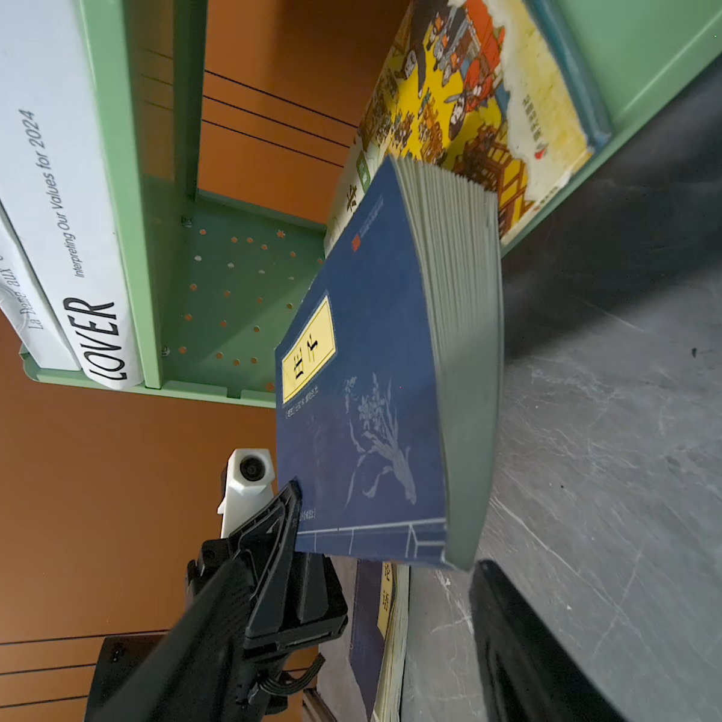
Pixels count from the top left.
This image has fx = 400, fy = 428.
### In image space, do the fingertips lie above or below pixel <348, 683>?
above

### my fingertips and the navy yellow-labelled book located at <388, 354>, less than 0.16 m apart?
yep

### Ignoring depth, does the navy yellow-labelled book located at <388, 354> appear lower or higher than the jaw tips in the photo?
higher

